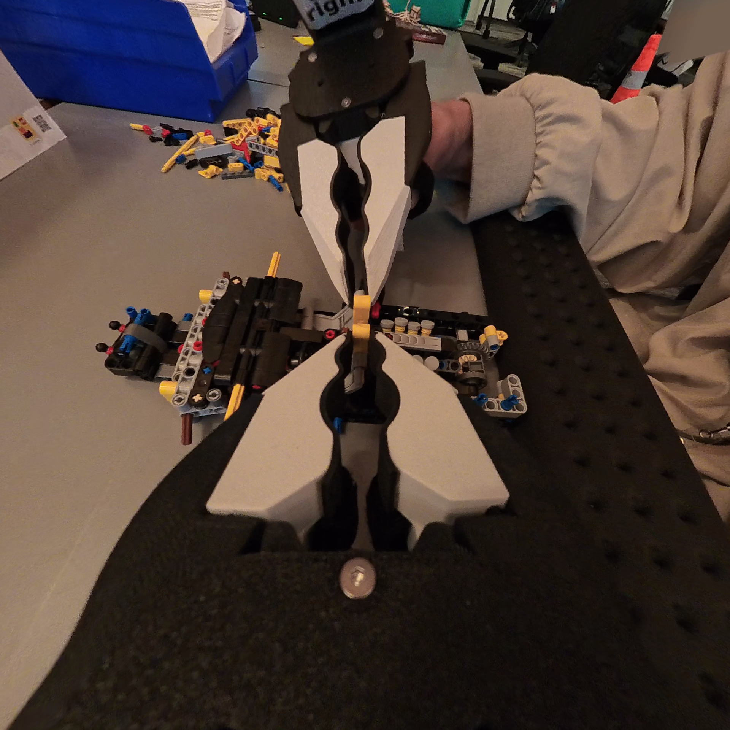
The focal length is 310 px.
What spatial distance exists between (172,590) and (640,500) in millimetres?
204

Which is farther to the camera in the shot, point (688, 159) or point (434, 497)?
point (688, 159)

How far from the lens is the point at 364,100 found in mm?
169

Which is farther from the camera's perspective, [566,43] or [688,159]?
[566,43]

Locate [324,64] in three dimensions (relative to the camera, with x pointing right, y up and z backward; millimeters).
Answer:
(-24, 176, -179)

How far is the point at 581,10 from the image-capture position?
890 millimetres

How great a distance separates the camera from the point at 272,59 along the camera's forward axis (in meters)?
0.570

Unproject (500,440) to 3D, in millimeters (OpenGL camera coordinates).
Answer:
(35, -20, -80)

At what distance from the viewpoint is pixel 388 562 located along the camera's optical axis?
52mm

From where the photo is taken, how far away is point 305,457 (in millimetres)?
75

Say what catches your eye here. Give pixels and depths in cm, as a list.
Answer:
- blue bin (118, 51): 33.1 cm
- small yellow connector (361, 316): 15.0 cm
- black perforated mat (592, 355): 20.8 cm

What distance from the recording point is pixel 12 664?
0.113 meters

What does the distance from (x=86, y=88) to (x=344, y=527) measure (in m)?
0.558

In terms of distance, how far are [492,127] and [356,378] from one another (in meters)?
0.254

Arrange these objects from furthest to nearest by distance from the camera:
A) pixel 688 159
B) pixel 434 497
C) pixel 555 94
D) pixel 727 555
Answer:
1. pixel 688 159
2. pixel 555 94
3. pixel 727 555
4. pixel 434 497

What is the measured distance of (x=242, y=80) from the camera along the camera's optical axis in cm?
45.9

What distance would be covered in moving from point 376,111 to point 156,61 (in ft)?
1.137

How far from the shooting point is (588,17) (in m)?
0.845
